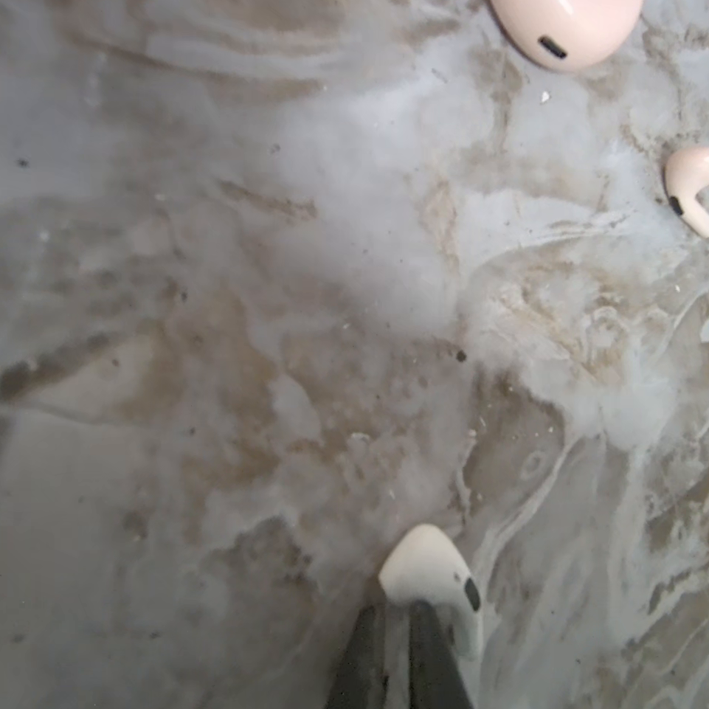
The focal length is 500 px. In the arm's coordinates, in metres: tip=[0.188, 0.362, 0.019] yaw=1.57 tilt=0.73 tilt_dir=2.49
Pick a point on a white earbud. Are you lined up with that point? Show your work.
White earbud: pixel (696, 165)
Spot straight below the gripper: (377, 620)
Error right in the picture ≈ 0.108 m
Error up in the picture ≈ 0.109 m
Picture right, in the arm's axes = (cos(yaw), sin(yaw)) = (cos(1.57), sin(1.57)) = (0.001, 1.000)
Picture up, in the arm's axes = (-sin(yaw), cos(yaw)) = (-1.000, 0.001)
Move = error right · picture right + error up · picture up = 0.108 · (0.001, 1.000) + 0.109 · (-1.000, 0.001) = (-0.109, 0.108) m
Target = tip + move = (0.188, 0.362) + (-0.109, 0.108) = (0.079, 0.470) m
Length of the move = √((-0.109)² + 0.108²) = 0.153 m
Lined up (within 0.02 m)? 0.153 ≥ 0.02, so no
